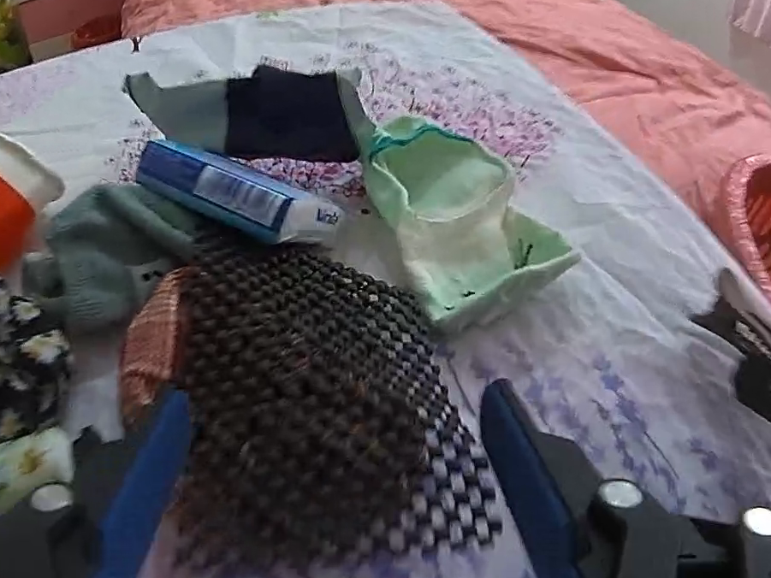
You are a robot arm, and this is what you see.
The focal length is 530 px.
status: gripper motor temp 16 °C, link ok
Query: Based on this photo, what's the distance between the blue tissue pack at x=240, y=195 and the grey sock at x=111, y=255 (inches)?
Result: ~2.0 in
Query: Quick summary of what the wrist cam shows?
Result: Gripper fingers are over a dark woven piece, with a blue and white packet, a pale green fabric item and other bits of cloth around it.
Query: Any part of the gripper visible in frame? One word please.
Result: Yes
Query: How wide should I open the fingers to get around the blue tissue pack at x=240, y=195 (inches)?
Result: ~0.8 in
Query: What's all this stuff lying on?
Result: A white floral-print cloth
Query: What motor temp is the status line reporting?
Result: The gripper motor is reported at 16 °C.
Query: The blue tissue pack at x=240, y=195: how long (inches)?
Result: ~3.0 in
